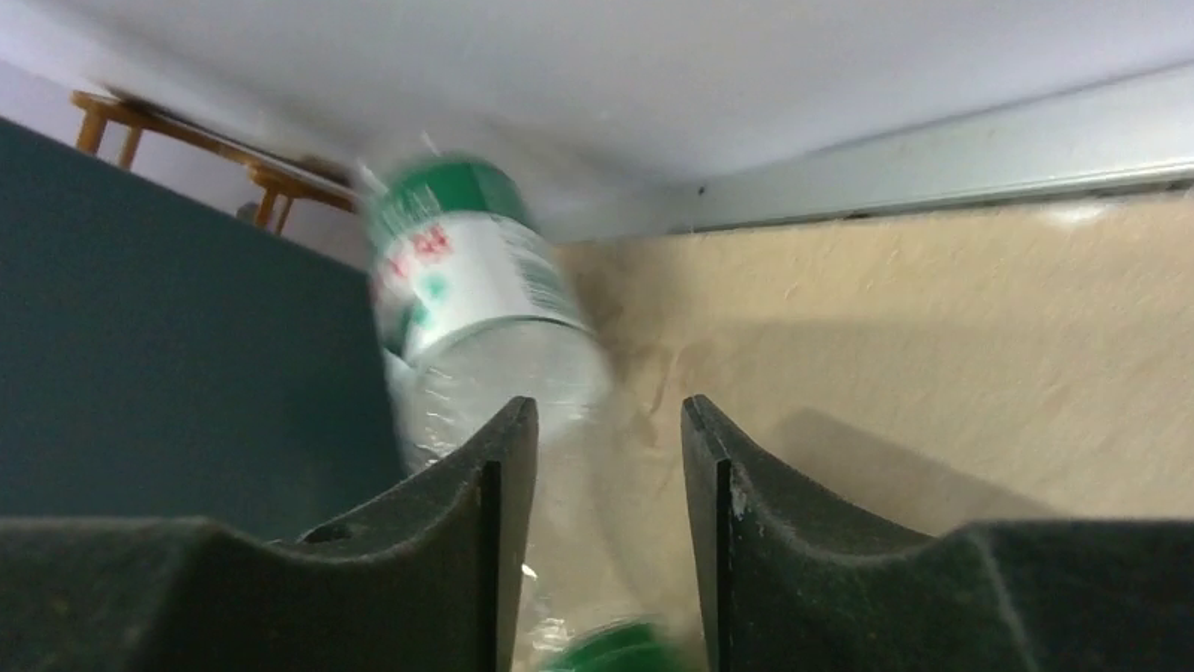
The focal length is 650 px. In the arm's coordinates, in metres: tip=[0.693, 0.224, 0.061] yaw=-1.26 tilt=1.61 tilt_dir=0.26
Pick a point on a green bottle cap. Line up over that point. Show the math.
Green bottle cap: at (620, 657)
Where the gripper would land: (718, 448)
Offset right in the picture ~ -0.032 m
Offset up in the picture ~ -0.043 m
Picture right, in the arm's axes = (cos(yaw), sin(yaw)) = (cos(-1.26), sin(-1.26)) = (0.306, -0.952)
Picture up, in the arm's axes = (-sin(yaw), cos(yaw)) = (0.952, 0.306)
Move = offset right * picture right + offset up * picture up = -0.032 * (0.306, -0.952) + (-0.043) * (0.952, 0.306) = (-0.051, 0.017) m
New position = tip + move = (0.693, 0.224) + (-0.051, 0.017) = (0.642, 0.241) m
Length of the move = sqrt((-0.051)**2 + 0.017**2) = 0.054 m
Lined up before the move (within 0.02 m)? 0.054 >= 0.02, so no
